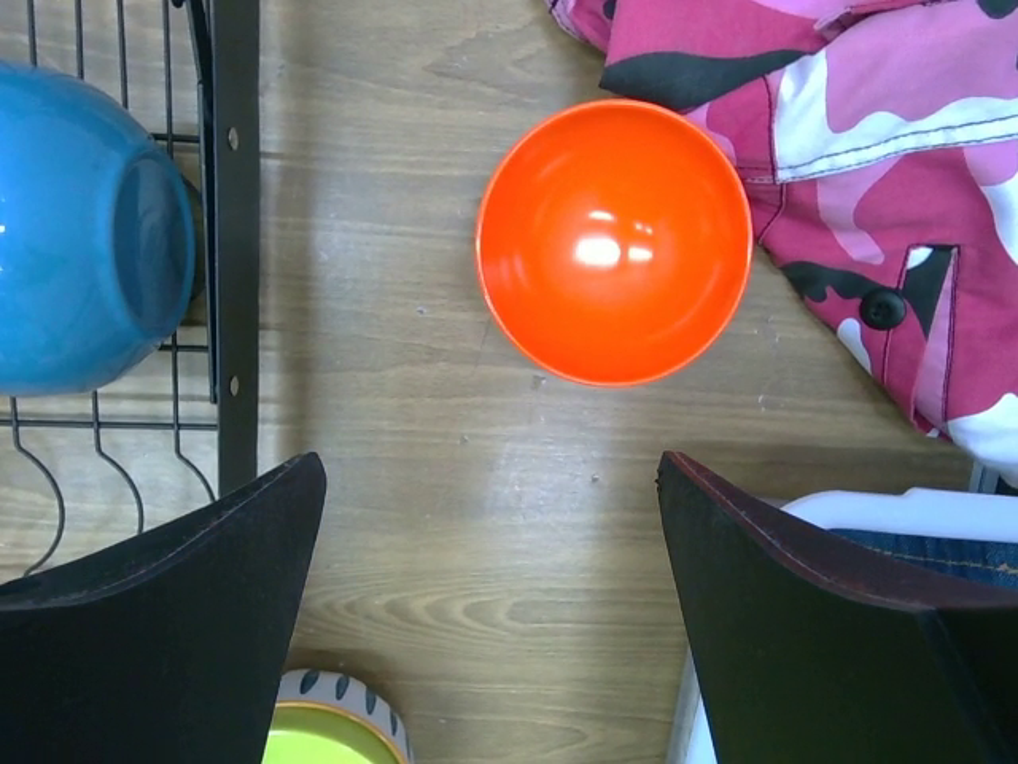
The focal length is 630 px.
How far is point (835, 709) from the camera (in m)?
0.068
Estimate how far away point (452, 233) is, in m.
0.298
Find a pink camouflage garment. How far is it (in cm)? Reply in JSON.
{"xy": [864, 118], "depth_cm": 23.1}
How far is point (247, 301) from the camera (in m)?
0.266
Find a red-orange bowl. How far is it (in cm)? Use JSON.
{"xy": [613, 239], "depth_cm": 27.4}
